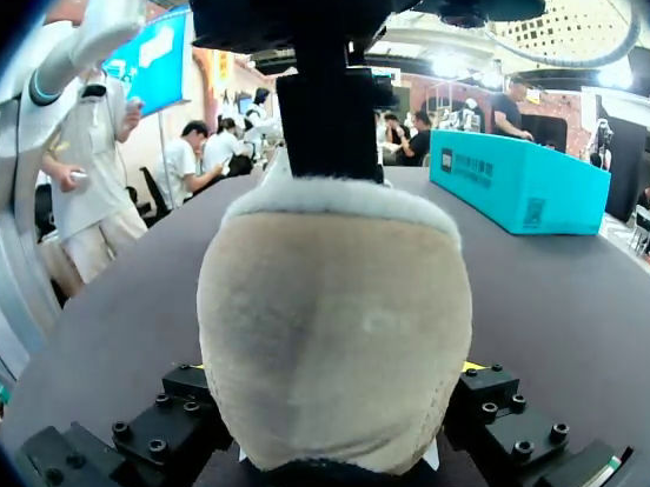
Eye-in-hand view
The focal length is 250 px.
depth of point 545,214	269 mm
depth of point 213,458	82 mm
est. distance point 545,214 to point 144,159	3135 mm
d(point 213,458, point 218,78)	5163 mm
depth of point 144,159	2116 mm
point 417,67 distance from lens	4574 mm
